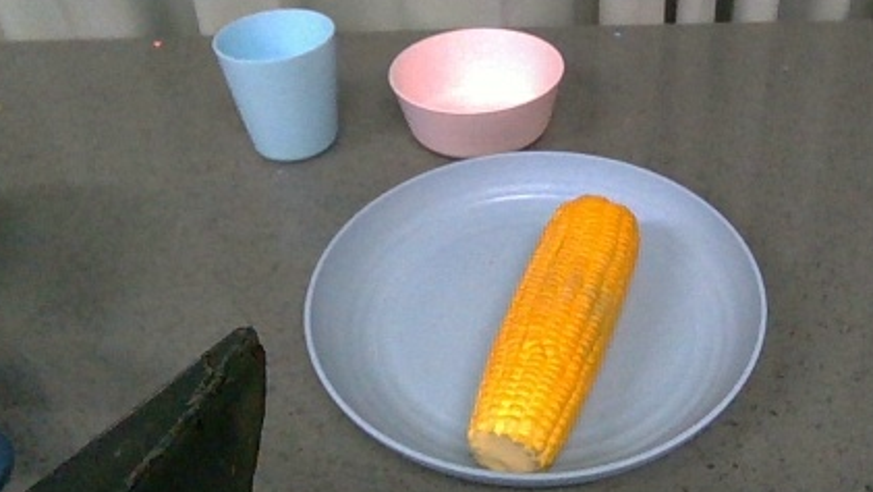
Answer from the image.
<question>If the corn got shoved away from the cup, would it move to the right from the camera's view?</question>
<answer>Yes.</answer>
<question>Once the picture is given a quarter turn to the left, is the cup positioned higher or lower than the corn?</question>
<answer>Lower.</answer>
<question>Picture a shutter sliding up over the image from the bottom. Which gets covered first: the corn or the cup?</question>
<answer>The corn.</answer>
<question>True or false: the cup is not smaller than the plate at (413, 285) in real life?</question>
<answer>False.</answer>
